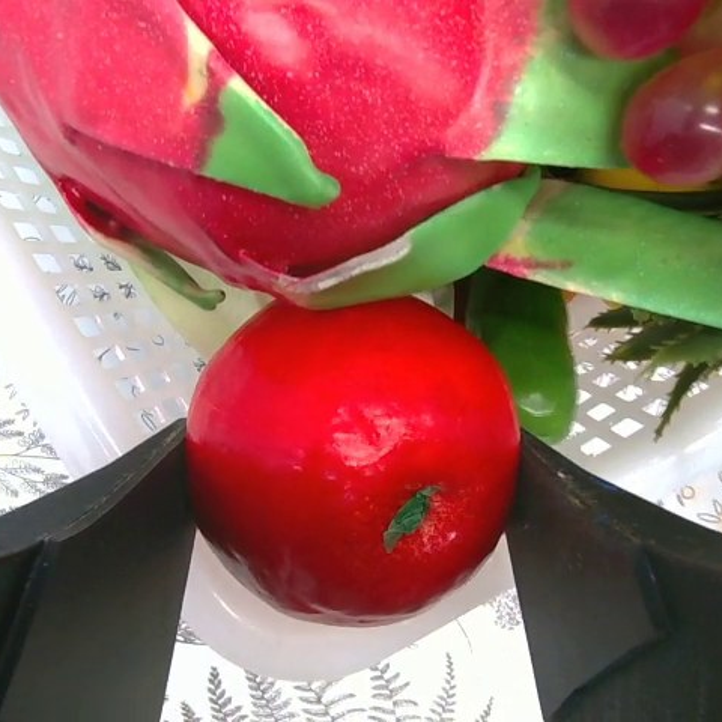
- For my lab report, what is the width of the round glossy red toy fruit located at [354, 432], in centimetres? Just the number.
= 6.7
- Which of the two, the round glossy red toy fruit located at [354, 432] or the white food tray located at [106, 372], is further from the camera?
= white food tray
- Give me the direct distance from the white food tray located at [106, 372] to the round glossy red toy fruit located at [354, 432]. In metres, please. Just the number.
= 0.087
